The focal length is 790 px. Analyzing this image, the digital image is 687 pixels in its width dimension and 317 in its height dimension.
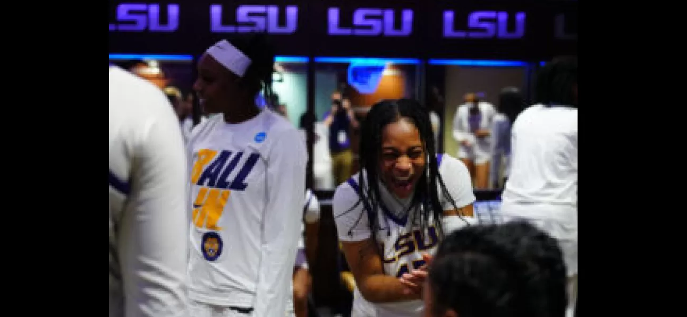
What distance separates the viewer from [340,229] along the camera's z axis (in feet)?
8.37

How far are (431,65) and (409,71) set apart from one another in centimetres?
38

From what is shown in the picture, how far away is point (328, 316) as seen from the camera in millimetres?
6430

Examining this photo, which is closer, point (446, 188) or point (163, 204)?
point (163, 204)

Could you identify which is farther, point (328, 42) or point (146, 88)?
point (328, 42)

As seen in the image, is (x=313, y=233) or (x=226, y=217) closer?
(x=226, y=217)

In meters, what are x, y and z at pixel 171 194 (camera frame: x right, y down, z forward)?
(-0.31, 0.06, 1.40)

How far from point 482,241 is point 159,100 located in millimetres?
646

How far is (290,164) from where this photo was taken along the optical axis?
2859 mm

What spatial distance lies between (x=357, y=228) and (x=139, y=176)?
1.23 m

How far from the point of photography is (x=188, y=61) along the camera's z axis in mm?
8813

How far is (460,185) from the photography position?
2596 millimetres

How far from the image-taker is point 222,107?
10.1ft

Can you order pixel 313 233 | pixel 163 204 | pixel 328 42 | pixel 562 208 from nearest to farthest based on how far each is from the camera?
pixel 163 204 < pixel 562 208 < pixel 313 233 < pixel 328 42

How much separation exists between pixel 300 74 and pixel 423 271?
681 cm

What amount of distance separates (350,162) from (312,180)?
3.34 feet

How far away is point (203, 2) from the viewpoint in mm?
8430

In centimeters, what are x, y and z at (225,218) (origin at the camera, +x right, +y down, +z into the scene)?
(-43, 22, 289)

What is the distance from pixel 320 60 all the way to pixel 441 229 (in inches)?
253

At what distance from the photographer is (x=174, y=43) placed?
852cm

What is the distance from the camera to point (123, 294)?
1455 millimetres

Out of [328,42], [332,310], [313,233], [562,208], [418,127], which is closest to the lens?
[418,127]

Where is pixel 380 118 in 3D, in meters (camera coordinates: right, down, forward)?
(0.12, -0.13, 2.55)
